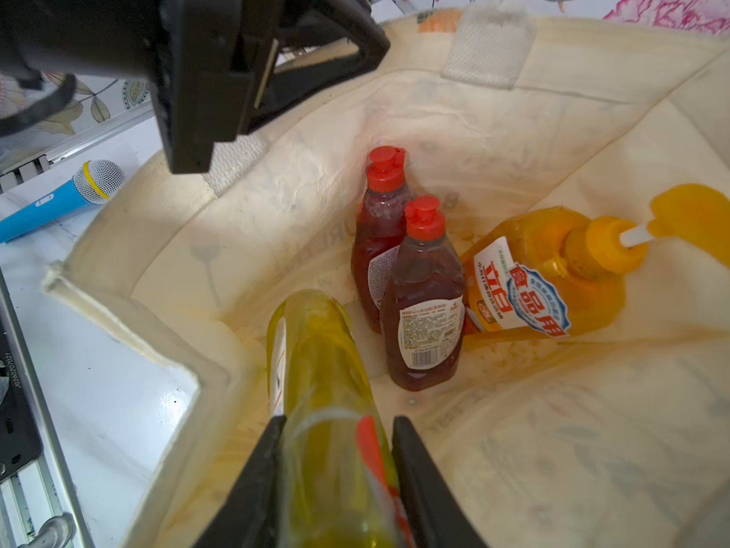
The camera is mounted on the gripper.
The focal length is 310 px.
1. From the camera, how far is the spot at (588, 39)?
15.4 centimetres.
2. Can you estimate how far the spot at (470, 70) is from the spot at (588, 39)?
5.3 centimetres.
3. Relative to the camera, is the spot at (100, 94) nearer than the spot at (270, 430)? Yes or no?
No.
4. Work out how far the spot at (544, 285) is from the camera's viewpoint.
21.7 centimetres.
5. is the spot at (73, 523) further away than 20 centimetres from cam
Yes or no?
Yes.
